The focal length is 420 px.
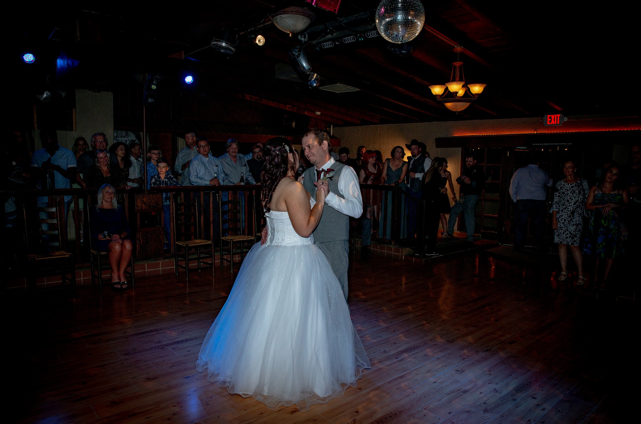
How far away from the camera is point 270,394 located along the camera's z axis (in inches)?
102

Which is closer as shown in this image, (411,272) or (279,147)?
(279,147)

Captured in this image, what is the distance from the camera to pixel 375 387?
9.55 feet

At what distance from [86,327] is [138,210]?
211cm

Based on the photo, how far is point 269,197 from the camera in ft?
9.12

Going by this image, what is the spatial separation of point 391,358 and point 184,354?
5.42 ft

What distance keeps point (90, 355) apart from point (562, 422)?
3371 mm

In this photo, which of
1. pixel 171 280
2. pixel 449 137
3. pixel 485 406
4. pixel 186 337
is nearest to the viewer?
pixel 485 406

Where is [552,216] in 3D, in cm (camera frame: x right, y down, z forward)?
(325, 6, 587)

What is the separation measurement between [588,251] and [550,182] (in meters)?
2.27

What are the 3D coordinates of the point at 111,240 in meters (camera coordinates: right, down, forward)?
(-2.46, 0.33, 4.95)

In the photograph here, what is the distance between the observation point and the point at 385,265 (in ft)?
21.5

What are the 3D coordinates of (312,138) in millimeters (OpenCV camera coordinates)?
(-59, -542, 3104)

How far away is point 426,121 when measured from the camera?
10.9m

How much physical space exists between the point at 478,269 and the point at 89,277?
5.48 m

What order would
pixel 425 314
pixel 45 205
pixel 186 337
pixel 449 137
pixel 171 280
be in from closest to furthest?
pixel 186 337 < pixel 425 314 < pixel 171 280 < pixel 45 205 < pixel 449 137

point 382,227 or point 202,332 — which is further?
point 382,227

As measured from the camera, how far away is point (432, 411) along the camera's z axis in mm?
2641

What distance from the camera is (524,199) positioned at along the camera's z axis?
7.59 meters

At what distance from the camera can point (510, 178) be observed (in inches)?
374

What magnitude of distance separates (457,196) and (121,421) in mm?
9525

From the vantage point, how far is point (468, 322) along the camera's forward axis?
4.19 meters

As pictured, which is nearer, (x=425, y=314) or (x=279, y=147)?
(x=279, y=147)
